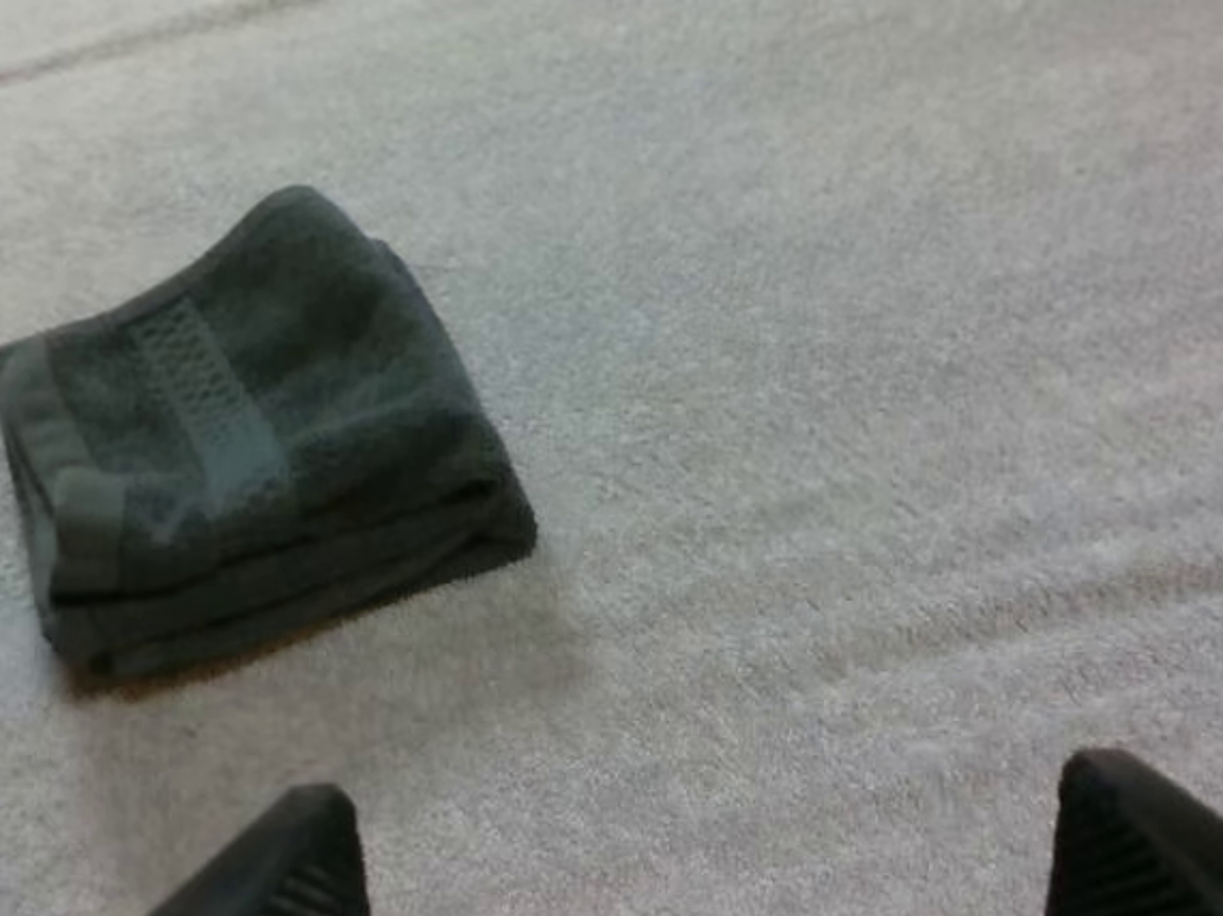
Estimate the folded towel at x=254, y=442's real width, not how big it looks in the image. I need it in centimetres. The estimated width of the folded towel at x=254, y=442 is 15.1cm.
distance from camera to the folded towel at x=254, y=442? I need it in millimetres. The z-distance from the camera to the folded towel at x=254, y=442 is 419mm.
